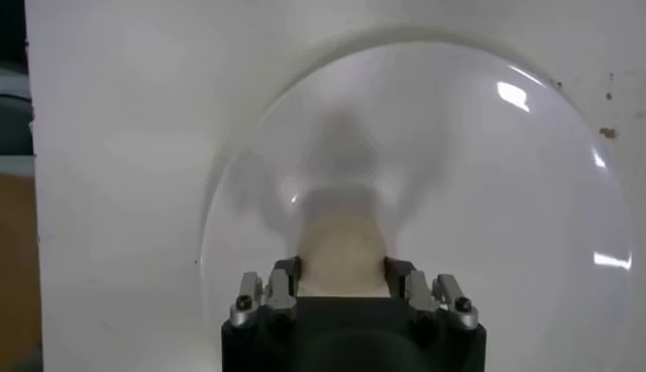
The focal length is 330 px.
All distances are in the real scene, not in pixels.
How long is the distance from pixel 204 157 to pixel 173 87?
0.055 meters

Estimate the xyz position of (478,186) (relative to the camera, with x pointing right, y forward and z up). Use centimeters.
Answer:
(11.8, 25.6, 0.1)

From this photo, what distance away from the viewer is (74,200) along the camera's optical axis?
0.773ft

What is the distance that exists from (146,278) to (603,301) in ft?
1.163

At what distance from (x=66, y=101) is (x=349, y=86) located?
20.2 centimetres

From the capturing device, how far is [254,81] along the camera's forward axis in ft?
0.796

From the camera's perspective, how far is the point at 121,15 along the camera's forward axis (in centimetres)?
23.4

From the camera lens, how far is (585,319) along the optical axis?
0.263m

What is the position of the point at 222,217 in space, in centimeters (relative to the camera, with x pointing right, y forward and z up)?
(-7.3, 23.1, -2.1)

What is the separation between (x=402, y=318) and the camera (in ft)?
0.485

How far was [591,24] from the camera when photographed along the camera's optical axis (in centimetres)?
26.1

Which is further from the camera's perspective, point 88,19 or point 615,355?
point 615,355

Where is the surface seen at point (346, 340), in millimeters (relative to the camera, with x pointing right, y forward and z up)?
(8, 131, -60)

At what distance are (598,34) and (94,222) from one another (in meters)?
0.413

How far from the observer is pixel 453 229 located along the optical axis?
257mm

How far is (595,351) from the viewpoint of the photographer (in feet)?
0.863

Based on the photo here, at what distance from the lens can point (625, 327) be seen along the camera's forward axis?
0.874 feet

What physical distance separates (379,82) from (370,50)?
2.3cm

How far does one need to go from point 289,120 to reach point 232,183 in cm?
5.9
